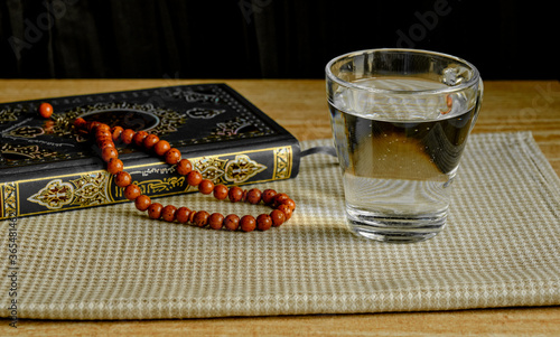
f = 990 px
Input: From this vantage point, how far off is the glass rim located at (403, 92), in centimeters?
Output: 47.6 cm
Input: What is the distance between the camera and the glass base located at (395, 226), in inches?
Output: 20.5 in
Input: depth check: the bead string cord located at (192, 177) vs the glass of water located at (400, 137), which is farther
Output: The bead string cord
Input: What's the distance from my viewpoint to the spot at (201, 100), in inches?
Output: 26.4 in
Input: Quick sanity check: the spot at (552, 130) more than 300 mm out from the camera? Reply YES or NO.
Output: YES
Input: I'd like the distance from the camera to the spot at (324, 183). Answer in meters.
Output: 0.605 m
